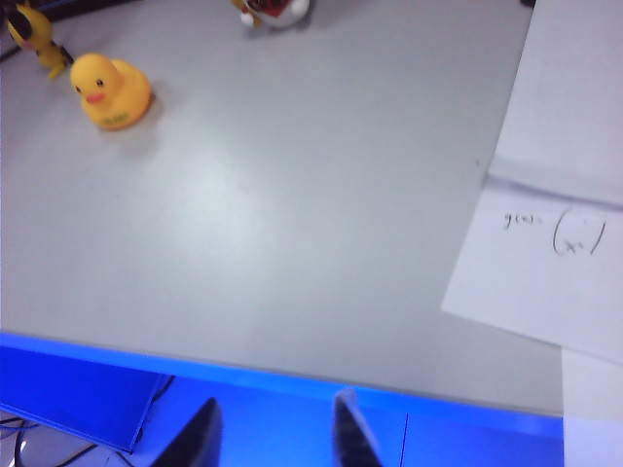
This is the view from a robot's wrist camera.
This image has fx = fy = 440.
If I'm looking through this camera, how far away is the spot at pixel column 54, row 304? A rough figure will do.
8 in.
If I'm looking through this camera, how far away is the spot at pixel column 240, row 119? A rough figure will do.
11 in.
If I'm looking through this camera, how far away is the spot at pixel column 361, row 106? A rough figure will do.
10 in.
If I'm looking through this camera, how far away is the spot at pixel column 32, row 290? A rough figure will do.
9 in.
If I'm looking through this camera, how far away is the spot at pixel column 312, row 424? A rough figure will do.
21 in.
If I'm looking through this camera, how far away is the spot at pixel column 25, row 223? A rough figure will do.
10 in.
